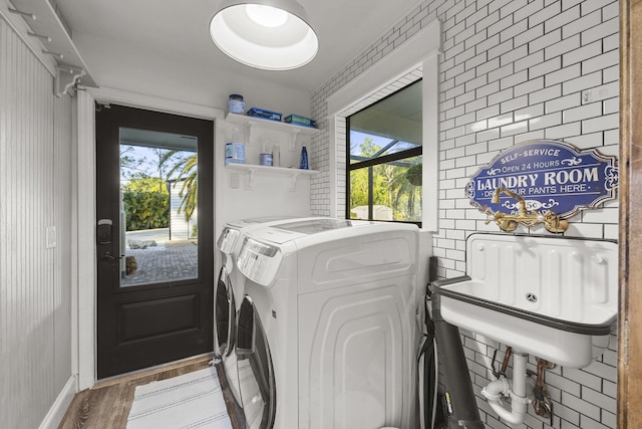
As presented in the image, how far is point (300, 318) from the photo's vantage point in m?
1.22

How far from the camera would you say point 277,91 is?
3.01 m

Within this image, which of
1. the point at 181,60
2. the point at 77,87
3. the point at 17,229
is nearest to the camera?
the point at 17,229

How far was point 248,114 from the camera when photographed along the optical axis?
267 cm

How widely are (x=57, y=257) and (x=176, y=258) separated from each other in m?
0.83

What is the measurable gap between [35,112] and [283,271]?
67.5 inches

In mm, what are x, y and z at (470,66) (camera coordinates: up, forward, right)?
(808, 1543, 822)

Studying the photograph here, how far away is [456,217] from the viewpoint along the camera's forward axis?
1.63 metres

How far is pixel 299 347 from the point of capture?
1.22m

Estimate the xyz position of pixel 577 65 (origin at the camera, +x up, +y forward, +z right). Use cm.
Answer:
(60, 115, 104)

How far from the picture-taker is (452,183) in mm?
1653

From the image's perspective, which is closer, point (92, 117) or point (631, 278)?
point (631, 278)

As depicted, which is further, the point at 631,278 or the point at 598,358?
the point at 598,358

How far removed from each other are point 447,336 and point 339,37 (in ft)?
7.25

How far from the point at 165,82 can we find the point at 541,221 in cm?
289

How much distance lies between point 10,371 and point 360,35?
2887 millimetres

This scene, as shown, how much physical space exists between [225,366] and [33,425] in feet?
3.42

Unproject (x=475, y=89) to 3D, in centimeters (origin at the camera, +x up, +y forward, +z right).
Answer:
(67, 152, 84)

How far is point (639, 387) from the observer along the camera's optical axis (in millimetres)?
387

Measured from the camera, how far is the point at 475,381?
1.55 metres

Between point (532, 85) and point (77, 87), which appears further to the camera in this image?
point (77, 87)

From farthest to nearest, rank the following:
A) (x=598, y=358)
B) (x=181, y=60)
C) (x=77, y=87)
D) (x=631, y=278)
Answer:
(x=181, y=60)
(x=77, y=87)
(x=598, y=358)
(x=631, y=278)

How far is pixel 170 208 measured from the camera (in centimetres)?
257
